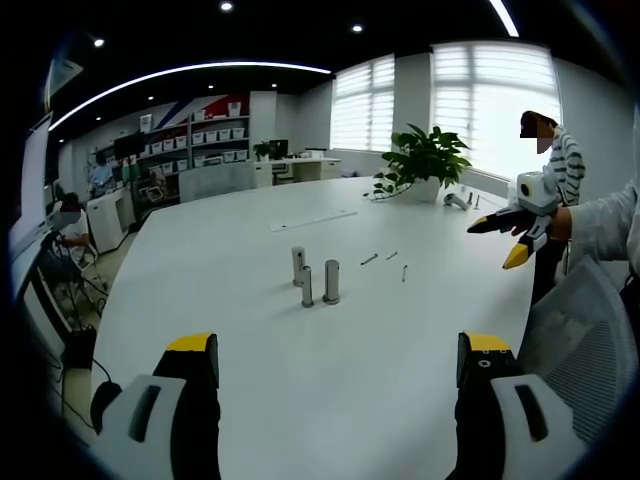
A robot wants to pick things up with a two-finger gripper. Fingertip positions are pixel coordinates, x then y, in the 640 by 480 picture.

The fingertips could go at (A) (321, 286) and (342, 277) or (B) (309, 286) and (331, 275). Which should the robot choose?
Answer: A

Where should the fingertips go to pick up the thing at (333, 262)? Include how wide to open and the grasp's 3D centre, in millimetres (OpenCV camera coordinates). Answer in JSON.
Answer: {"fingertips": [[317, 281], [345, 282]], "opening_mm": 40, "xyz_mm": [-4, 53, 295]}

